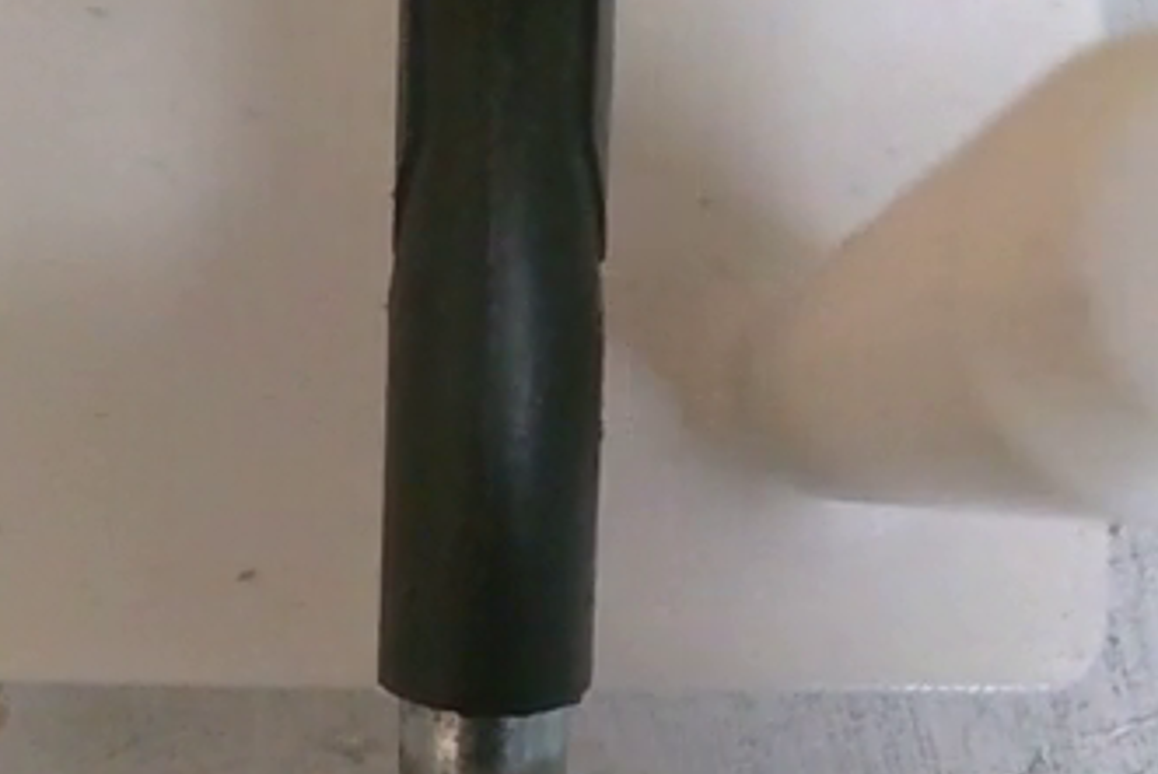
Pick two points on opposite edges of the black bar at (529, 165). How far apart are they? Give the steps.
True size ≈ 1.1 cm
Edges: (400, 161), (603, 168)
Size in the image = √((603 - 400)² + (168 - 161)²) = 203 px
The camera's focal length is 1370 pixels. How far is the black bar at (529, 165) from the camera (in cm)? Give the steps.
Distance = focal length · true size / size in the image = 1370 · 1.1 / 203 = 7.4 cm
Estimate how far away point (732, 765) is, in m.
0.106
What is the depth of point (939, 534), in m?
0.104
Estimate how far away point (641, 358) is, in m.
0.105
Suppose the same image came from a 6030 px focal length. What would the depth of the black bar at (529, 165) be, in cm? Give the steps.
Distance = focal length · true size / size in the image = 6030 · 1.1 / 203 = 32.7 cm
